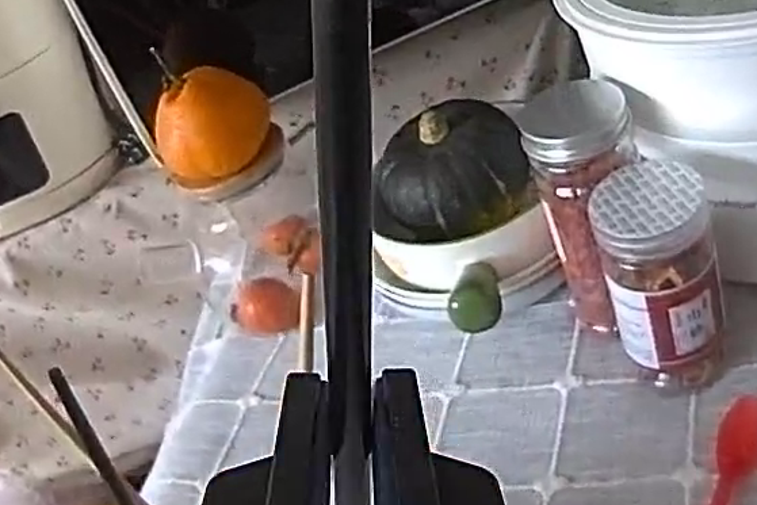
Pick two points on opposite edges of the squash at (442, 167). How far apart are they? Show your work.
Actual size ≈ 8.2 cm
Edge pixels: (424, 111), (466, 237)
Size in pixels = √((466 − 424)² + (237 − 111)²) = 133 px
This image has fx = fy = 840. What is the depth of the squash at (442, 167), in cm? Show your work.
Depth = focal length × actual size / size in pixels = 840 × 8.2 / 133 = 51.8 cm
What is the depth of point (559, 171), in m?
0.41
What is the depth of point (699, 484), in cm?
36.5
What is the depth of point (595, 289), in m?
0.45
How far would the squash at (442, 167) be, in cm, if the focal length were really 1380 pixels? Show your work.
Depth = focal length × actual size / size in pixels = 1380 × 8.2 / 133 = 85.1 cm
